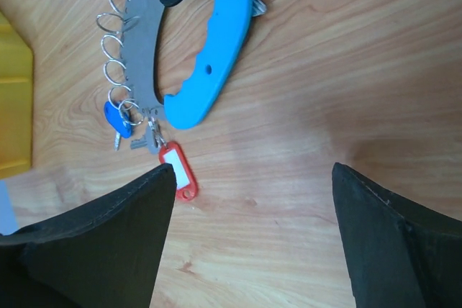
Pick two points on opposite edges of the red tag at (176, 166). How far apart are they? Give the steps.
Actual size ≈ 4.7 cm
Edges: (166, 144), (191, 200)
Size in the image = √((191 - 166)² + (200 - 144)²) = 61 px
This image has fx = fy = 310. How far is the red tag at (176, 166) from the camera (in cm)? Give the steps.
Distance from the camera = focal length × actual size / size in the image = 310 × 4.7 / 61 = 23.9 cm
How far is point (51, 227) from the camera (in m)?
0.074
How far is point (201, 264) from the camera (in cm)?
25.2
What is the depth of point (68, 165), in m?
0.395
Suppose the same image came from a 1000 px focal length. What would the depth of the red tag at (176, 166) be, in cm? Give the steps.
Distance from the camera = focal length × actual size / size in the image = 1000 × 4.7 / 61 = 77.0 cm
